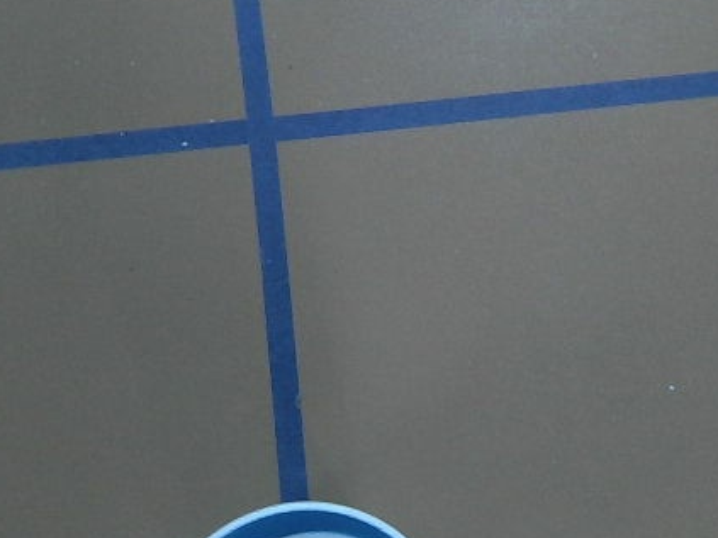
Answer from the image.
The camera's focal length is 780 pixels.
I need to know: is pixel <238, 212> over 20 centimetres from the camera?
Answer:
Yep
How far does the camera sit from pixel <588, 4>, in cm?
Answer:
~31.0 centimetres
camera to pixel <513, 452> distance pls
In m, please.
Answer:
~0.279 metres
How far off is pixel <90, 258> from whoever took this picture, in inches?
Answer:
~11.5 inches
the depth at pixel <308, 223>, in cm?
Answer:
~29.4 centimetres
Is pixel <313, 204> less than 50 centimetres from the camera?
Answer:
Yep
